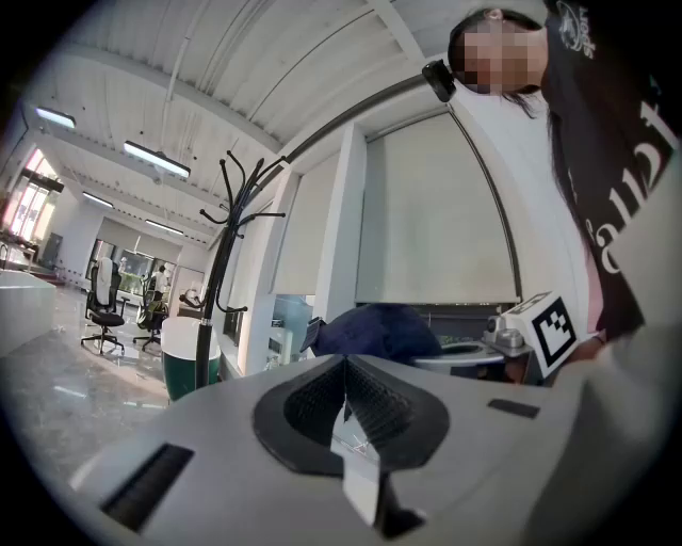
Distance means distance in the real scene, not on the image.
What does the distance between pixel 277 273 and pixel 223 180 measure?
228.2 cm

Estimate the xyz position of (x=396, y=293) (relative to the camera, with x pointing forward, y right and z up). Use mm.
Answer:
(750, 261, -99)

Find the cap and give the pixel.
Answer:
[373, 334]

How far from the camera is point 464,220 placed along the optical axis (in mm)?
636

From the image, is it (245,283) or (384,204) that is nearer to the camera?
(384,204)

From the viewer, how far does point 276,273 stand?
55.00 inches

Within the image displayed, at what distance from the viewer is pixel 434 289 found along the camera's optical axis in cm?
65.1

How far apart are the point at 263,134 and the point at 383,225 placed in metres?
1.84

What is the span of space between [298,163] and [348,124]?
0.73 meters

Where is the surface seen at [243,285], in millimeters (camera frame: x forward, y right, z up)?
(2153, -1465, -176)

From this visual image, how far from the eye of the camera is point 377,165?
106.8cm

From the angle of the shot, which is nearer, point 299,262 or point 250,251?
point 299,262

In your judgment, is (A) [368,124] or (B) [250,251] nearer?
(A) [368,124]

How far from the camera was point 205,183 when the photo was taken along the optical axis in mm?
2165

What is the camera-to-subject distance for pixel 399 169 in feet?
3.09

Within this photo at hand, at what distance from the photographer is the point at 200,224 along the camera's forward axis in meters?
3.46

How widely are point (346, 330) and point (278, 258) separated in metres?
1.41

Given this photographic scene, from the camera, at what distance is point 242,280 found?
222.5 cm
